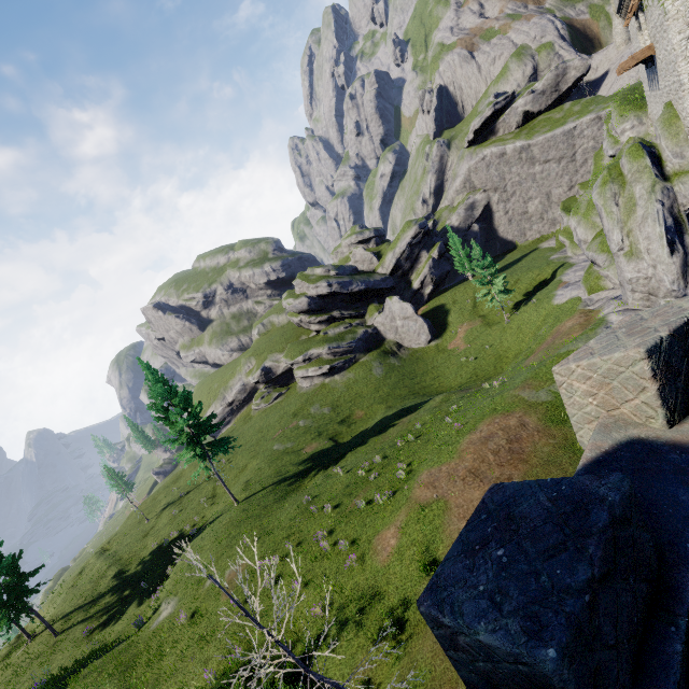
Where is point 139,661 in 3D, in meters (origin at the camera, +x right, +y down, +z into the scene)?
(-11.54, 17.85, 19.39)

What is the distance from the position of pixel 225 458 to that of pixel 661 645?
47644 millimetres

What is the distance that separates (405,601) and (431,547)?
2.37 meters

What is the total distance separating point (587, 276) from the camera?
32125mm

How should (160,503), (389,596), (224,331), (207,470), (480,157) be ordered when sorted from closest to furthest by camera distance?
(389,596) < (207,470) < (160,503) < (480,157) < (224,331)

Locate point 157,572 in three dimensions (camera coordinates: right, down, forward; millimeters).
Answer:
(-16020, 19529, 29547)

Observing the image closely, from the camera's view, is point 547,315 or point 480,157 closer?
point 547,315

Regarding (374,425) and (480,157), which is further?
(480,157)

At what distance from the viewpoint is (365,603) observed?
15.0 meters

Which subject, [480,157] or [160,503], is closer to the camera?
[160,503]

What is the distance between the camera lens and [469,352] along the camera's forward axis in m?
44.1

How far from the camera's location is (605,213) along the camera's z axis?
73.6 feet

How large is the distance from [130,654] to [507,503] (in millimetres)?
27839

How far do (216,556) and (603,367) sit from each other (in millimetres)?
28360

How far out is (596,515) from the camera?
86.8 inches

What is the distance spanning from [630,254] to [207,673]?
103 ft

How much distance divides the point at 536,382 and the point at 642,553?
21224mm

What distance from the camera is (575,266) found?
4094 centimetres

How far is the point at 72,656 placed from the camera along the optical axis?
84.8 feet

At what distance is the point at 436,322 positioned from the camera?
178 feet

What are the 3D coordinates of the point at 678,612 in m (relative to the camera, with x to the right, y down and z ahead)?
(2.24, 1.79, 2.31)

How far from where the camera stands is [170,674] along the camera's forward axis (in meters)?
17.4

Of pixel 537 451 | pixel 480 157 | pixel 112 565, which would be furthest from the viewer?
pixel 480 157
